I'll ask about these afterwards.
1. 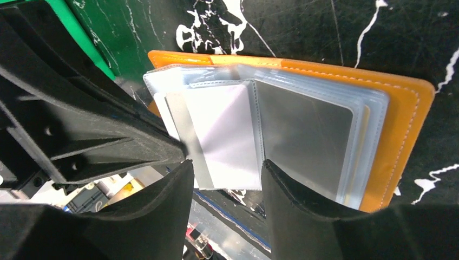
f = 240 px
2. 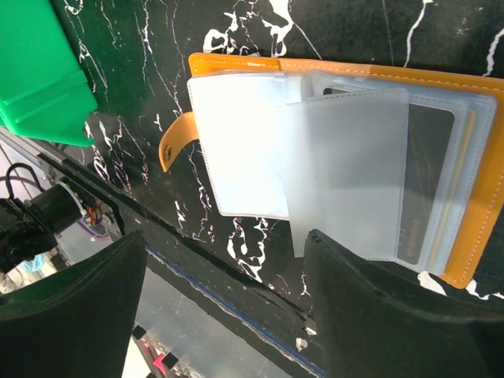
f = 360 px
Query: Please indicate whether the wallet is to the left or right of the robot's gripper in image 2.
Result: right
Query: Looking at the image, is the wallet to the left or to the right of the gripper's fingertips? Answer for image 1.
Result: right
